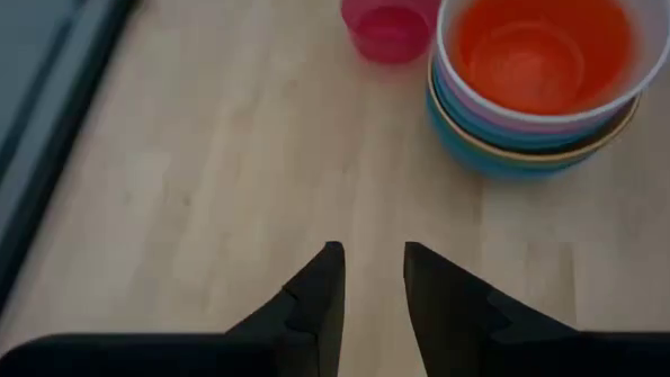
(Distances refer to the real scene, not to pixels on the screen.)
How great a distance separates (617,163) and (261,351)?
1.459 feet

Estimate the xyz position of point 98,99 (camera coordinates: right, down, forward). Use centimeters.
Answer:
(-29.6, -11.1, 46.3)

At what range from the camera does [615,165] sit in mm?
362

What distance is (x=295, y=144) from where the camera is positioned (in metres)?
0.41

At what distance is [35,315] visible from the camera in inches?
14.86

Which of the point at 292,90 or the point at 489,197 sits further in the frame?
the point at 292,90

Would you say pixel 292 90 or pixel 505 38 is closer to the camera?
pixel 505 38

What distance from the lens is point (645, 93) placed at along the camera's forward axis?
0.39 metres

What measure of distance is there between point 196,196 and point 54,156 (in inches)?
7.23

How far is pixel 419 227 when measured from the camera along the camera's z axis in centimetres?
36.3

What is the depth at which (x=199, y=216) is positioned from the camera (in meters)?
0.40

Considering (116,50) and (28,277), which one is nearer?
(28,277)

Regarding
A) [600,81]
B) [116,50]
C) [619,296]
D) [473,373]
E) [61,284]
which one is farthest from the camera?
[116,50]

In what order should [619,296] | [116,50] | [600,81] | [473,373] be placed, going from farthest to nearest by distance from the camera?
1. [116,50]
2. [619,296]
3. [600,81]
4. [473,373]

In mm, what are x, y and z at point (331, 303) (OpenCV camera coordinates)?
(-1, 22, 70)

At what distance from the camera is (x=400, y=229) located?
365 mm

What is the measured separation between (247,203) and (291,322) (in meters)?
0.34

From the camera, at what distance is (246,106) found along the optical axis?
1.429ft

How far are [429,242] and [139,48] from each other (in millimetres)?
441

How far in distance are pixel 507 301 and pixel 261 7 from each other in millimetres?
509

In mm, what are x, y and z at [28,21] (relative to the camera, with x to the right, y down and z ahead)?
(-422, -229, 515)

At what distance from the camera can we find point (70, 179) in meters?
0.43

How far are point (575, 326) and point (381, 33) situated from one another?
375 mm
